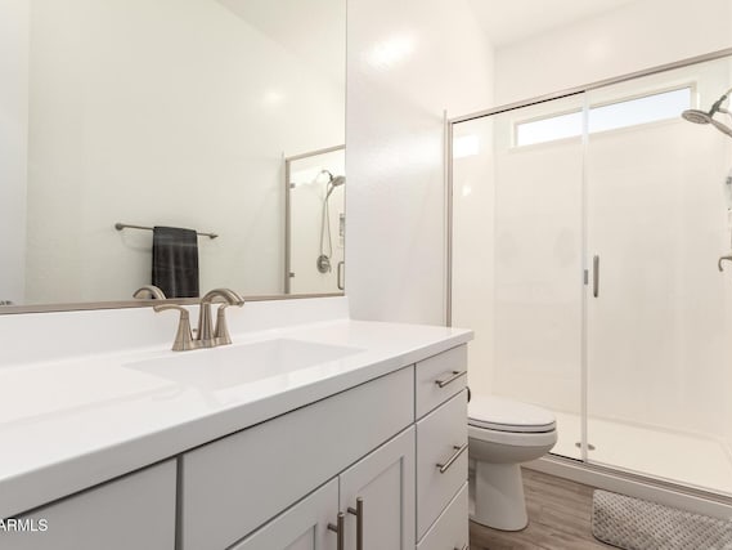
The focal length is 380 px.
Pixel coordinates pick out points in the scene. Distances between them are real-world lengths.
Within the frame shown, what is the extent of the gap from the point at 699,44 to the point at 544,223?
4.72ft

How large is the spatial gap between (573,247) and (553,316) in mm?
455

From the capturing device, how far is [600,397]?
2.49 metres

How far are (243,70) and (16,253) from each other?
2.49ft

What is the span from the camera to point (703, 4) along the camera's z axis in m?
2.38

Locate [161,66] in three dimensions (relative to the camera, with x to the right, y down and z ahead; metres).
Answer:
(-0.49, -0.50, 0.93)

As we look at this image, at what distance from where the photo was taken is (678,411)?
2306 millimetres

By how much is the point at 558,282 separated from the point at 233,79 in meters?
2.19

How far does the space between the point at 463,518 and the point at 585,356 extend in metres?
1.50

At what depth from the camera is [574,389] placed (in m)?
2.43

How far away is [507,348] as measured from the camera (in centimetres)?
272

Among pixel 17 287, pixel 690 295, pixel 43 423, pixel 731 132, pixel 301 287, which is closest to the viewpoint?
pixel 43 423

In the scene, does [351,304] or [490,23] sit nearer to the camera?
[351,304]

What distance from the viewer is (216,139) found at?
3.49 feet

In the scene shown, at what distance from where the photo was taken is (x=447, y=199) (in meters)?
2.39

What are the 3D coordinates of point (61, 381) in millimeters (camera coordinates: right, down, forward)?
(-503, 176, 636)

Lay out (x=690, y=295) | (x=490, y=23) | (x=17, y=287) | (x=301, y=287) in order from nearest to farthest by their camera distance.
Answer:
1. (x=17, y=287)
2. (x=301, y=287)
3. (x=690, y=295)
4. (x=490, y=23)

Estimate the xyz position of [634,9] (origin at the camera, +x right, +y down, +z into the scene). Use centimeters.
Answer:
(182, -179, 259)

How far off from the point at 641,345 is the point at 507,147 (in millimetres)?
1556

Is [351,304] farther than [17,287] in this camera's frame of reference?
Yes

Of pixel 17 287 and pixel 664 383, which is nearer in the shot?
pixel 17 287

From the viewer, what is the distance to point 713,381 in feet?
7.15

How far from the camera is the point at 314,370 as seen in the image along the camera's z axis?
67cm
